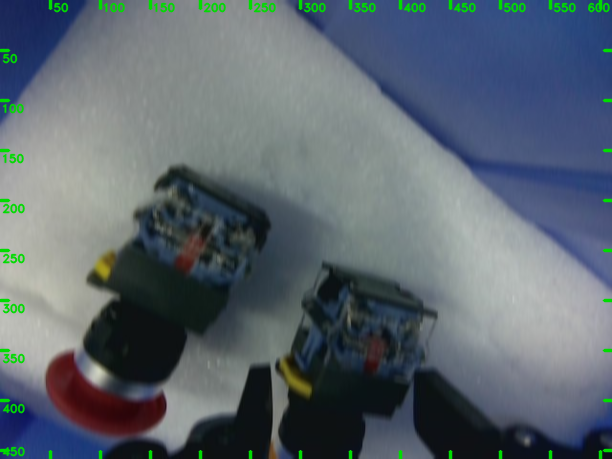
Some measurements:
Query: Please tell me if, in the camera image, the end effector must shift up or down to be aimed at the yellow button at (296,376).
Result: Go up.
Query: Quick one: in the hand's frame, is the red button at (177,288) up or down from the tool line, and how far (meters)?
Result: Approximately 0.044 metres up.
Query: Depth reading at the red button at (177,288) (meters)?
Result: I'd say 0.130 metres.
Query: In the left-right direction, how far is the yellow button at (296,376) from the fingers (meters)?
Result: Approximately 0.016 metres to the left.
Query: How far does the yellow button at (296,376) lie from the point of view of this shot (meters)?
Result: Roughly 0.145 metres.
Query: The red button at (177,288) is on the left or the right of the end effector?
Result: Going by the photo, left.
